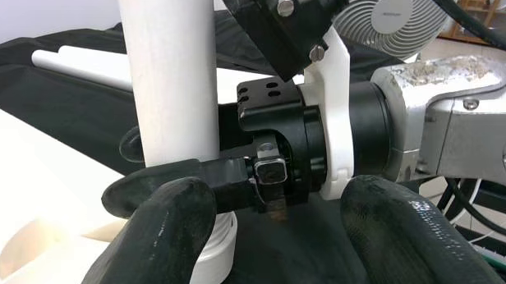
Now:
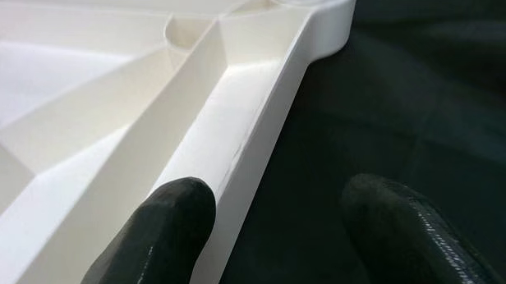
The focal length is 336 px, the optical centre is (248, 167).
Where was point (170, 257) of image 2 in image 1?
on the gripper
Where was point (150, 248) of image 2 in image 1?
on the gripper
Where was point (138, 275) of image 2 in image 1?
on the gripper
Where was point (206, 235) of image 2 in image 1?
on the gripper
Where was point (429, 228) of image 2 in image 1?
on the gripper
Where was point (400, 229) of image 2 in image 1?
on the gripper
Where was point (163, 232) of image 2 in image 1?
on the gripper
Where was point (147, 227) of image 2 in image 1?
on the gripper
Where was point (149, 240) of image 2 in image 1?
on the gripper
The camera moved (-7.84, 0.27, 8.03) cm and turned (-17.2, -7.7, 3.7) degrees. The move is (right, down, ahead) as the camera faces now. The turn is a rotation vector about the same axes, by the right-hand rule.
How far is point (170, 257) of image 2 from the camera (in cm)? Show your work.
Same point in image 1: it moves with the camera, so can't triangulate
Depth by eye ≈ 6.4 cm
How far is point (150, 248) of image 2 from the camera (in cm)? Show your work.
Same point in image 1: it moves with the camera, so can't triangulate
Depth by eye ≈ 6.2 cm
